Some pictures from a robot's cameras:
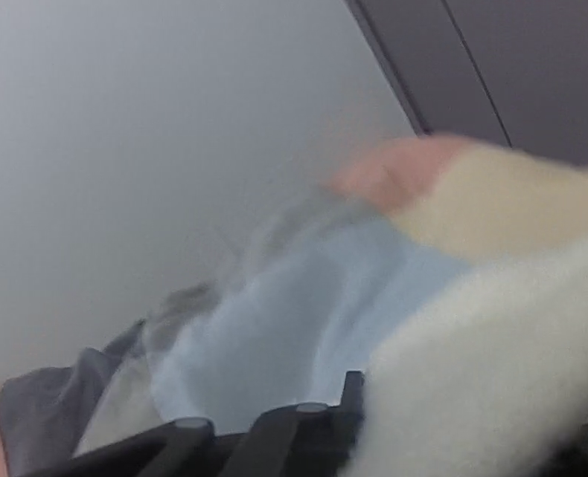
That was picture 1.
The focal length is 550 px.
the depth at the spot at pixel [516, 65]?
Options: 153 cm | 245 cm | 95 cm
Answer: 95 cm
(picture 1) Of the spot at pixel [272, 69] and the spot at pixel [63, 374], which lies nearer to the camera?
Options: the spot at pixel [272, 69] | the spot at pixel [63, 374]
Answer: the spot at pixel [63, 374]
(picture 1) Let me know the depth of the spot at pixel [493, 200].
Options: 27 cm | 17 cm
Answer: 27 cm
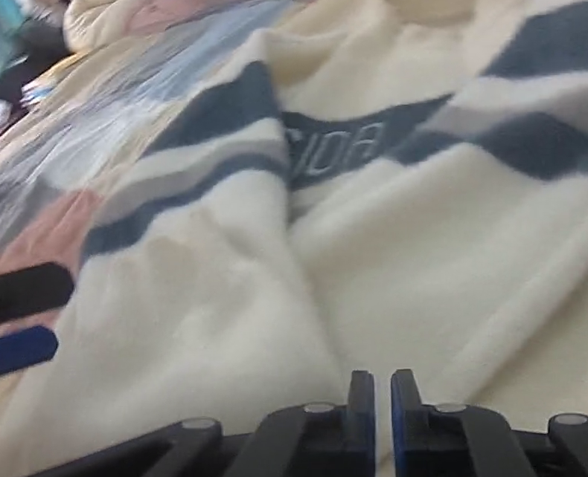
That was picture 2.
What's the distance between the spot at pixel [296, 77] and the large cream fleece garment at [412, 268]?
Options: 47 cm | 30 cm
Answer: 30 cm
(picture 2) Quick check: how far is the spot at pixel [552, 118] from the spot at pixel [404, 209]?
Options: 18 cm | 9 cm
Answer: 9 cm
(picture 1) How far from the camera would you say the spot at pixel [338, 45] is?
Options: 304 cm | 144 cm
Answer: 144 cm
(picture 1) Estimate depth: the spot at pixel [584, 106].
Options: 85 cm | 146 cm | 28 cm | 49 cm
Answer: 85 cm
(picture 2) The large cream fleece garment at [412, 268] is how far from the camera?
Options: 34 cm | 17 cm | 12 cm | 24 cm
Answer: 24 cm
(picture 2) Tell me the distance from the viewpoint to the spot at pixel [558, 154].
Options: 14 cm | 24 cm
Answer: 24 cm
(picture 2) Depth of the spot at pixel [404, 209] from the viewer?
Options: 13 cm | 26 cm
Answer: 26 cm
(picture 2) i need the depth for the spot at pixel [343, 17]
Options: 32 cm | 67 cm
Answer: 67 cm
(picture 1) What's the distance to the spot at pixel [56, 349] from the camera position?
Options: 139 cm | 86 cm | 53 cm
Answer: 139 cm
